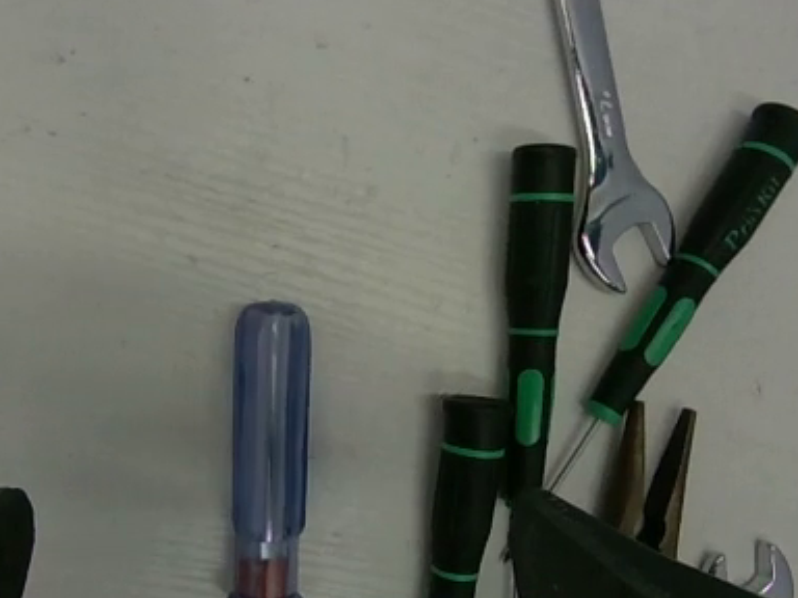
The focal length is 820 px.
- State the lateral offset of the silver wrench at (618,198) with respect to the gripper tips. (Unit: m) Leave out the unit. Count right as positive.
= 0.094
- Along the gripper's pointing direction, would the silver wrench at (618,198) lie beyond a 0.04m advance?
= Yes
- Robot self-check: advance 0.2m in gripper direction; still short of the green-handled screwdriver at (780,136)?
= No
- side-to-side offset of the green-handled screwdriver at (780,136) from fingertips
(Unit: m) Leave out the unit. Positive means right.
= 0.136
